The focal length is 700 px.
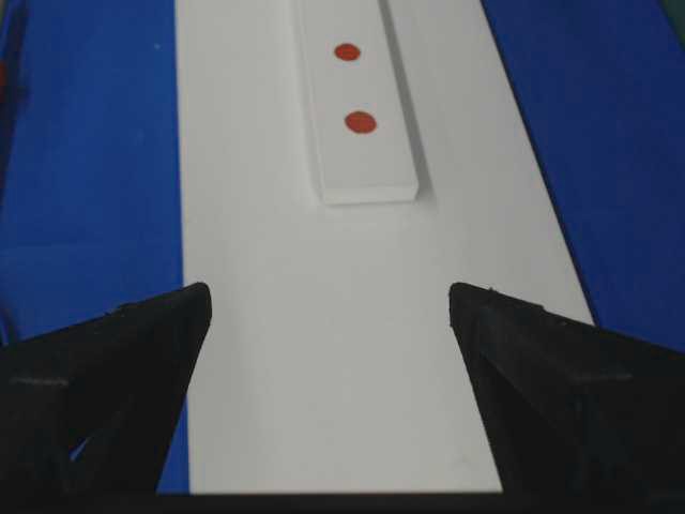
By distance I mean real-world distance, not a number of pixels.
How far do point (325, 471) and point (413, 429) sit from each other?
48 mm

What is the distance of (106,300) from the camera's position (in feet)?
1.239

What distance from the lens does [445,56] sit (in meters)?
0.484

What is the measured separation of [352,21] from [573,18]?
0.559 ft

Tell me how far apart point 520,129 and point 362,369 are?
199 mm

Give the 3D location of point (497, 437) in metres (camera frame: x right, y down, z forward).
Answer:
(0.030, 0.032, 0.132)

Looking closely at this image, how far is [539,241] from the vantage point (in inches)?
16.02

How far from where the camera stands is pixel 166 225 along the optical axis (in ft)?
1.325

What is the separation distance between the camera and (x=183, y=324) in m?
0.138

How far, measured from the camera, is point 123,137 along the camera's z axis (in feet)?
1.432

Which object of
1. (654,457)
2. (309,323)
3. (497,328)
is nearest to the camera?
(654,457)

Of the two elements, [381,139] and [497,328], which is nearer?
[497,328]

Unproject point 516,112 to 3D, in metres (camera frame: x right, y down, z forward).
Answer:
(0.117, -0.102, 0.458)

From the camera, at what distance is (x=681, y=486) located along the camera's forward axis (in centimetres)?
6.9

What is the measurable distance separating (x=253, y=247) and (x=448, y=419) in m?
0.144

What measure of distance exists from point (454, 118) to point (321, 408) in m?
0.214

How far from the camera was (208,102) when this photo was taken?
1.489 feet

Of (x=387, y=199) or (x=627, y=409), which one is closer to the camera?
(x=627, y=409)

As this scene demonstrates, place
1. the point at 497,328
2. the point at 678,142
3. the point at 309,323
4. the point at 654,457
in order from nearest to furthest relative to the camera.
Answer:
the point at 654,457 < the point at 497,328 < the point at 309,323 < the point at 678,142

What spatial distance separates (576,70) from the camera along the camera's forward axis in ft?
1.589

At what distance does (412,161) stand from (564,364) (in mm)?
325

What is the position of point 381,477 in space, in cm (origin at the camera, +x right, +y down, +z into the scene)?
(2.1, 10.1, 33.5)

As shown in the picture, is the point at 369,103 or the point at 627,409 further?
the point at 369,103
